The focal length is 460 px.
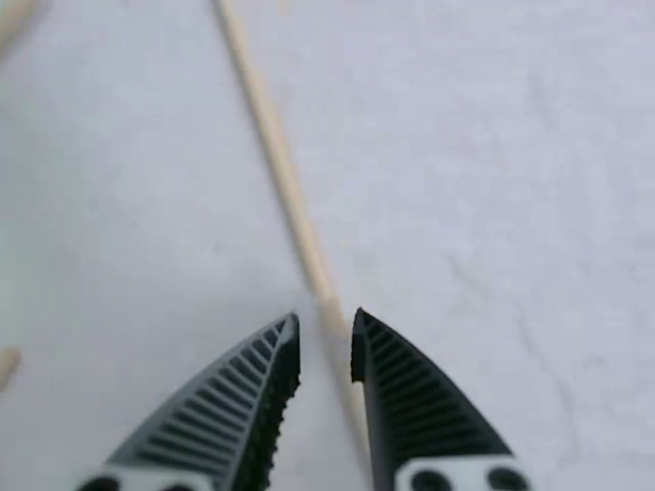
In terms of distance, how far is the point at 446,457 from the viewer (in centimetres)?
8.2

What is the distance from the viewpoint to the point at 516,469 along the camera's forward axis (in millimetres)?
79

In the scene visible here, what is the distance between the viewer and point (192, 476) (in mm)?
78

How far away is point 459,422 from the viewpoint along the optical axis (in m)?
0.09

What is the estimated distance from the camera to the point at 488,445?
8.5cm

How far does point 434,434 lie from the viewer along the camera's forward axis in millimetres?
89
